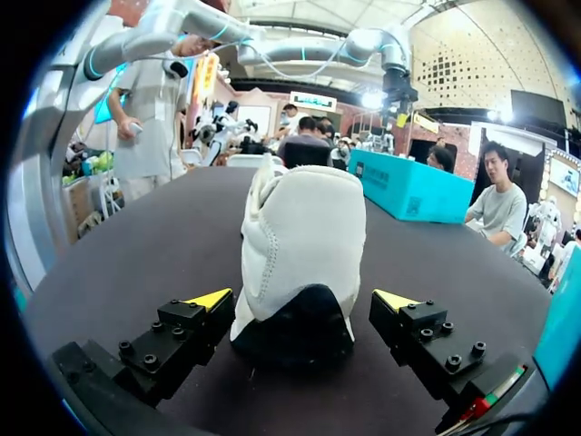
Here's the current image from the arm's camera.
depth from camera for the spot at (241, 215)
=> 33.0 centimeters
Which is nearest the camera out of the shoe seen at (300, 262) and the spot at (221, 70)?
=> The shoe seen at (300, 262)
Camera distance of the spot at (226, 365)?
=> 9.6 centimeters
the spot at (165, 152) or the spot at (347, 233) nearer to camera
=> The spot at (347, 233)
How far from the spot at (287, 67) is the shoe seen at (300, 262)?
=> 687.3 centimeters
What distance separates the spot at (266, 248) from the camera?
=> 8.3 centimeters
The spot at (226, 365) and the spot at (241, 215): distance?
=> 26.5 centimeters
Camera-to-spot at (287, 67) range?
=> 468.0 centimeters
